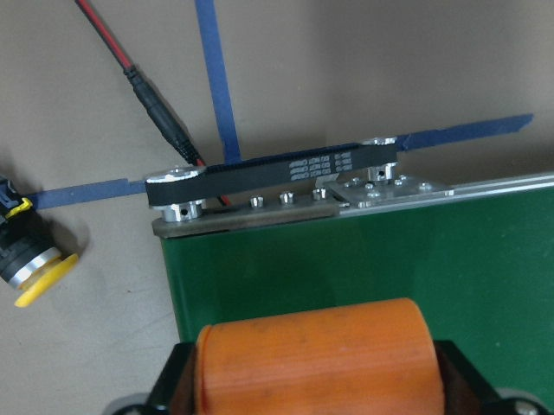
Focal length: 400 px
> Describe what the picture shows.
A green panel with a metal edge and a black belt running around two silver pulleys sits on a grey surface marked with blue tape, with a red and black cable, a black and yellow object to the left, and a rounded orange part in the foreground.
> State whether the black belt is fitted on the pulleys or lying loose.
Fitted on the pulleys
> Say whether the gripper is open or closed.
It isn't clear from this view whether the gripper is open or closed.
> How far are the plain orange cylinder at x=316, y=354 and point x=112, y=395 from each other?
19.5 centimeters
